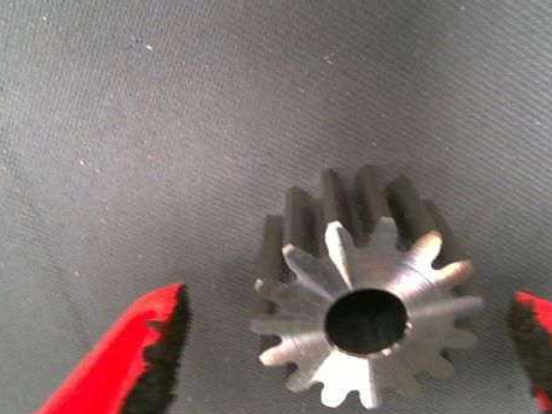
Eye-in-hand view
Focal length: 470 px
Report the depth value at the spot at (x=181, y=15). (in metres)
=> 0.088 metres
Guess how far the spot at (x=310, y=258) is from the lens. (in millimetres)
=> 78 millimetres
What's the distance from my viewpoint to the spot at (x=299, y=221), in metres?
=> 0.088 metres
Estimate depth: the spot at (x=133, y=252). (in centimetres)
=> 11.0 centimetres
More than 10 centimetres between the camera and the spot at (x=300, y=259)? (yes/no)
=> No
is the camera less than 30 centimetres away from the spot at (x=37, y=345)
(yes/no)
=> Yes
